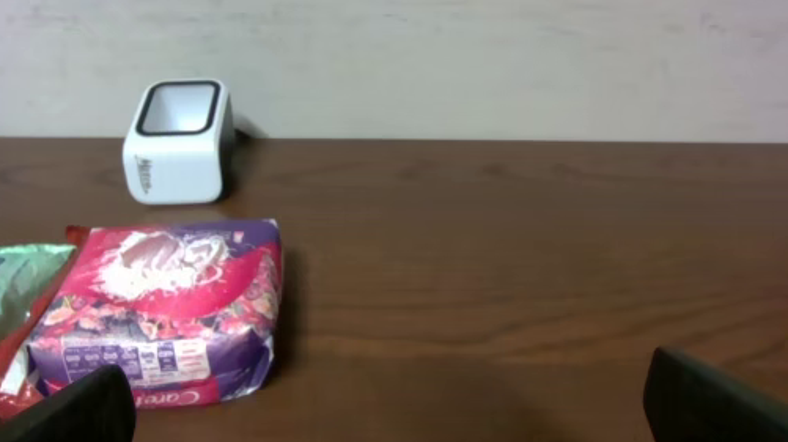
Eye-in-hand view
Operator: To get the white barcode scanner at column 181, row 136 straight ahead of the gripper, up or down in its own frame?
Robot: Down
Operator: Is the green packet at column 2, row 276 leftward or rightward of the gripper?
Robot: Left
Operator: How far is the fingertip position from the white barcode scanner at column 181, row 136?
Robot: ~42.4 centimetres
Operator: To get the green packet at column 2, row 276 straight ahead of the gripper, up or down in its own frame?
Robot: Down
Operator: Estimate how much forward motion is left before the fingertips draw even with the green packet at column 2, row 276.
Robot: ~21.0 centimetres
